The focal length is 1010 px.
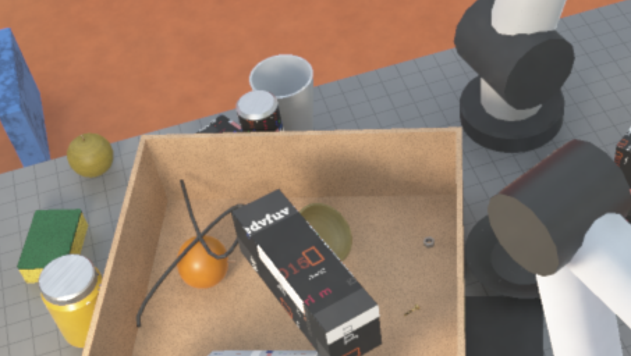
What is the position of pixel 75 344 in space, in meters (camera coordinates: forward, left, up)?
(1.216, 0.284, -0.198)

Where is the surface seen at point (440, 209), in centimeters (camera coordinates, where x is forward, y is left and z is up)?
(130.0, -16.2, -4.0)

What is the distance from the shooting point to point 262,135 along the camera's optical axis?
126.4cm

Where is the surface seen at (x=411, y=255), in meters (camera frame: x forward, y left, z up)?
(1.256, -0.120, -0.096)

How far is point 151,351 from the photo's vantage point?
120.9cm

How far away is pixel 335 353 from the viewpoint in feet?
3.410

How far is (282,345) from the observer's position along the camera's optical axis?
119.0 cm

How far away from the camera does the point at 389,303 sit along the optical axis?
1.210 metres

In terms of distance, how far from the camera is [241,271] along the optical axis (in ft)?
4.174

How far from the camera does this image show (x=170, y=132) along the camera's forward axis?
146.3 centimetres

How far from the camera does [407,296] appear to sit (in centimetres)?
121.4

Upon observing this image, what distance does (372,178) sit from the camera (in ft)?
4.279
